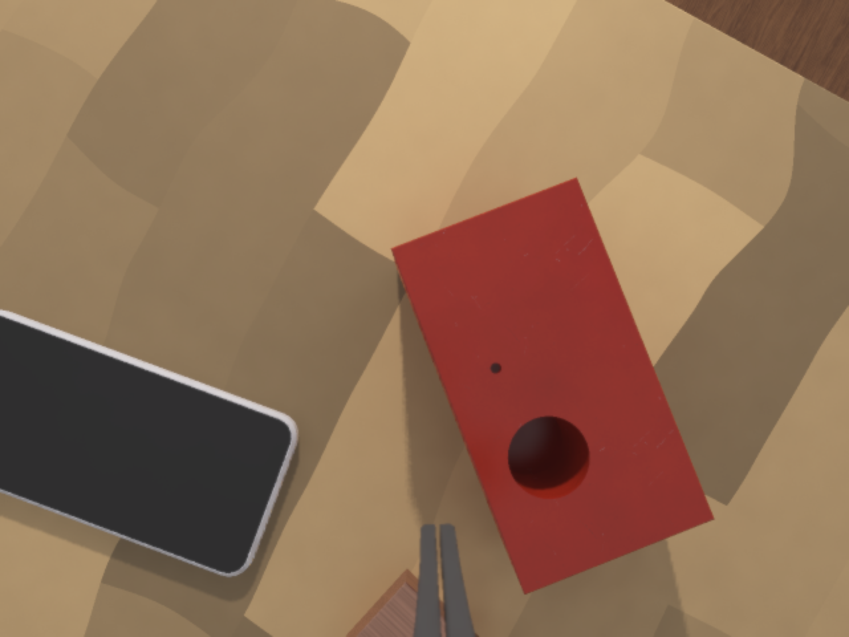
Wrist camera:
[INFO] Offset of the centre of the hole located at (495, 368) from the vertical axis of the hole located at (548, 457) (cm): 3.8
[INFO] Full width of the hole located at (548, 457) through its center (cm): 3.0
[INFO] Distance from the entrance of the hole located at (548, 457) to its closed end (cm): 4.5
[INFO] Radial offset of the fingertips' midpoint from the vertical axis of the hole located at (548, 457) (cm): 4.3
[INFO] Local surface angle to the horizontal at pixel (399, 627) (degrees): 0
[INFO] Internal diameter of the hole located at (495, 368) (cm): 0.4
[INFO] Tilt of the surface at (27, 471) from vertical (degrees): 90
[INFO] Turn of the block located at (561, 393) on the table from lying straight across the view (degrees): 69
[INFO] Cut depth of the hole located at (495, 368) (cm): 0.5
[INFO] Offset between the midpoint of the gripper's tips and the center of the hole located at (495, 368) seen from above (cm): 4.0
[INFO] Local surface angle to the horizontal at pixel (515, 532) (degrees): 0
